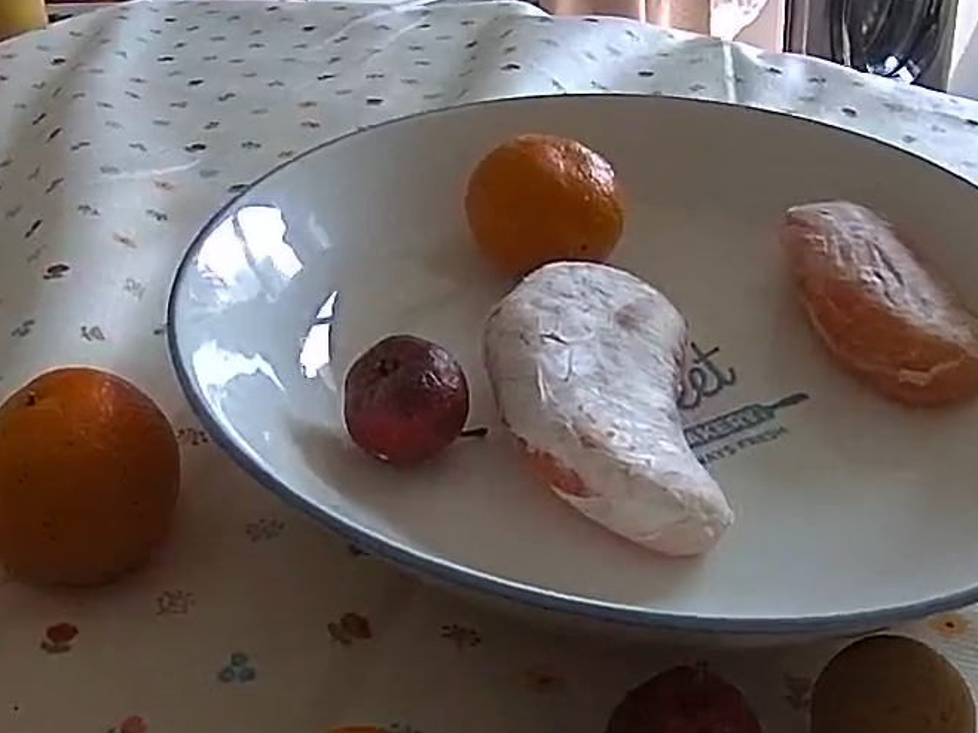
Q: If the small red fruit seen at [407, 402] and the tan round fruit seen at [894, 714] were swept rightward together in the camera's view, which of the small red fruit seen at [407, 402] or the tan round fruit seen at [894, 714] would be at the back, liable to be bumped from behind? Answer in JSON.
A: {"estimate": "the small red fruit"}
Q: Taking x as the pixel column, increasing rightward, which object would argmin over x return: the mandarin seen at [544, 204] or the tan round fruit seen at [894, 714]? Answer in JSON.
A: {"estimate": "the mandarin"}
Q: Is it true or false that the small red fruit seen at [407, 402] lies on the side of the big orange seen at [76, 476] opposite the left? Answer in JSON.
A: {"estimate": "true"}
Q: Rotate the picture 90 degrees anticlockwise: which edge, top or bottom, is the big orange seen at [76, 476] now closer to? Answer in JSON.
A: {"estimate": "bottom"}
